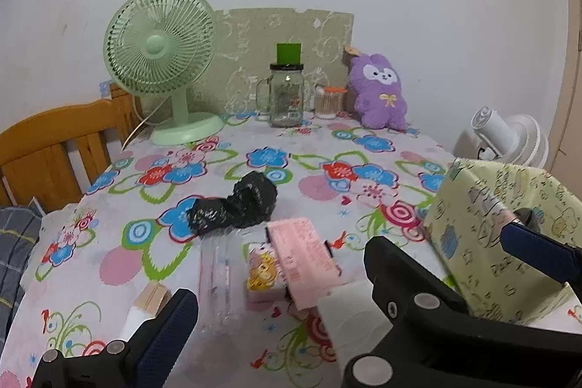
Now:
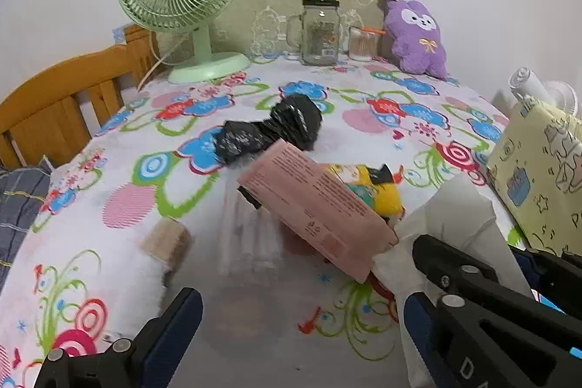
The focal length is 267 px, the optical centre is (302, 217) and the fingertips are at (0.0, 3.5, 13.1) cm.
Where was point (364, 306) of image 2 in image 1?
[300, 349]
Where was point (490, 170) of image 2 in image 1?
[426, 227]
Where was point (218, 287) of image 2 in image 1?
[195, 335]
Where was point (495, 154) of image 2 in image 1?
[431, 213]
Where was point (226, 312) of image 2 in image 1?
[200, 353]
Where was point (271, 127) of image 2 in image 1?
[233, 204]
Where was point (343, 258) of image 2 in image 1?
[288, 313]
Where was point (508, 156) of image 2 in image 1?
[441, 215]
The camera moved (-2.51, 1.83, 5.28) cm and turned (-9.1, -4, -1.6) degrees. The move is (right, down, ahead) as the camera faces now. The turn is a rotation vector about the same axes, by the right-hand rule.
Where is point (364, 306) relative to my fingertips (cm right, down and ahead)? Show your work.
In image 1: (300, 349)
Lens distortion: too large to triangulate
Depth ≈ 14.1 cm
Right of the camera ≈ 3.5 cm
Down from the camera ≈ 5.0 cm
Offset = (right, down, depth) - fingertips = (3.5, 5.0, 14.1) - (0.0, 3.5, 13.1) = (3.5, 1.5, 1.0) cm
Between the fingers? maybe
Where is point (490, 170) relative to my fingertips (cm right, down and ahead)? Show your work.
In image 1: (426, 227)
Lens distortion: too large to triangulate
Depth ≈ 21.1 cm
Right of the camera ≈ 18.4 cm
Down from the camera ≈ -4.6 cm
Offset = (right, down, depth) - fingertips = (18.4, -4.6, 21.1) - (0.0, 3.5, 13.1) = (18.4, -8.1, 8.0) cm
Between the fingers? no
